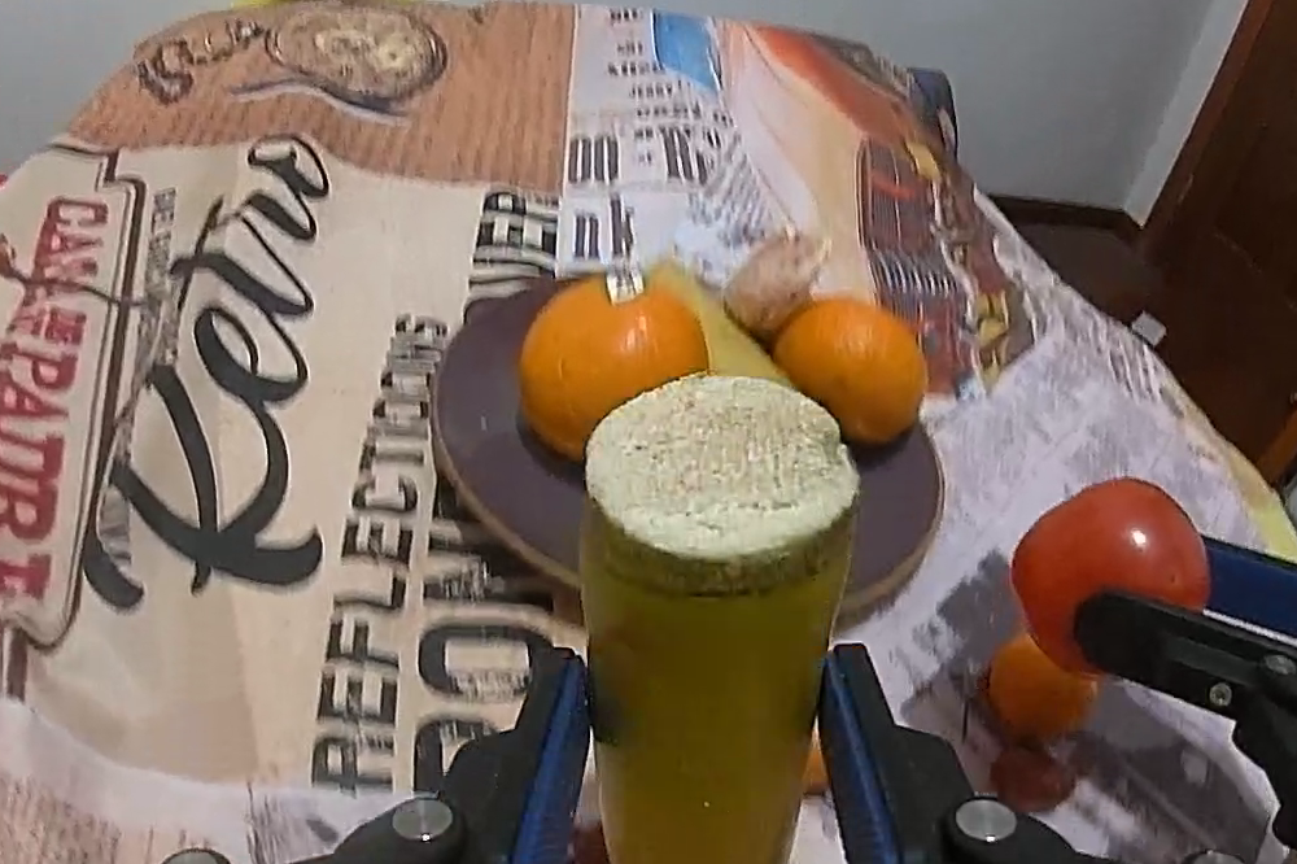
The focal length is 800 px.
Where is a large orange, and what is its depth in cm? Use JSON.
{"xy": [594, 345], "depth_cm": 25.2}
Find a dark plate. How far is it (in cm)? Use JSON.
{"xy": [523, 492], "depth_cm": 25.8}
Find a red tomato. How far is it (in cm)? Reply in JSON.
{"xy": [1121, 533], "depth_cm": 15.8}
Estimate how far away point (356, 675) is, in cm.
20.7
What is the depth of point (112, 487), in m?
0.217
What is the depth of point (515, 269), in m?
0.365
